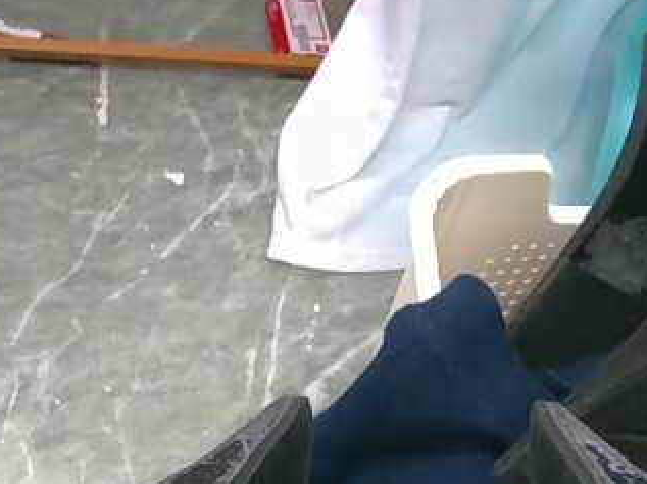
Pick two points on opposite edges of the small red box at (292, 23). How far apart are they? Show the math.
True span ≈ 4.4 cm
Endpoints: (270, 23), (325, 23)
Apparent span = 325 - 270 = 55 px
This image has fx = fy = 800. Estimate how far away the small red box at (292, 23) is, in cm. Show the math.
Distance = focal length * true span / apparent span = 800 * 4.4 / 55 = 64.0 cm
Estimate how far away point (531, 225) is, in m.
0.389
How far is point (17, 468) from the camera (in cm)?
40.4
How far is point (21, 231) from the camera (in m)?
0.480
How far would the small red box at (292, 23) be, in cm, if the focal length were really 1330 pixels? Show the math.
Distance = focal length * true span / apparent span = 1330 * 4.4 / 55 = 106.4 cm
